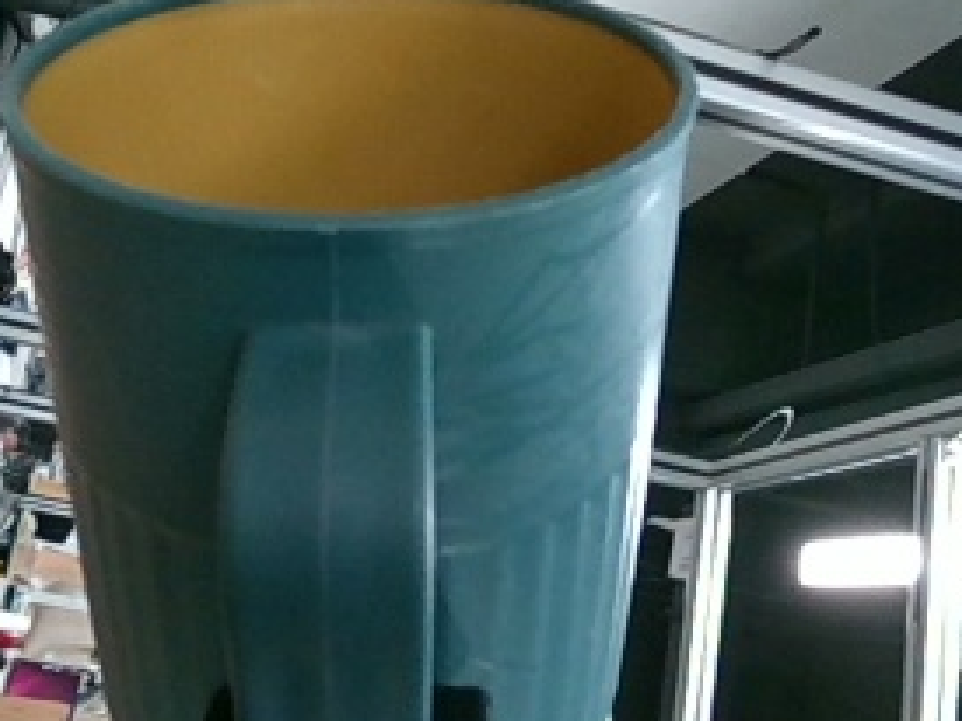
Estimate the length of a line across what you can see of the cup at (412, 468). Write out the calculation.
Actual size ≈ 6.7 cm
Endpoints: (81, 528), (649, 426)
Apparent size = √((649 − 81)² + (528 − 426)²) = 577 px
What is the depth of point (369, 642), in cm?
11.8
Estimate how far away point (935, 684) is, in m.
1.562
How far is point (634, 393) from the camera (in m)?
0.150
